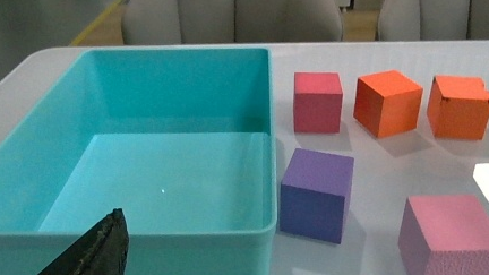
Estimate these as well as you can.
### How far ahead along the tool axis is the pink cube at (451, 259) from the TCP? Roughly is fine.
16cm

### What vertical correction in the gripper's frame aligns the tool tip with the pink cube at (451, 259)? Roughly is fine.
down: 19cm

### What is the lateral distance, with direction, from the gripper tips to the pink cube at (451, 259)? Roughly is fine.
right: 14cm

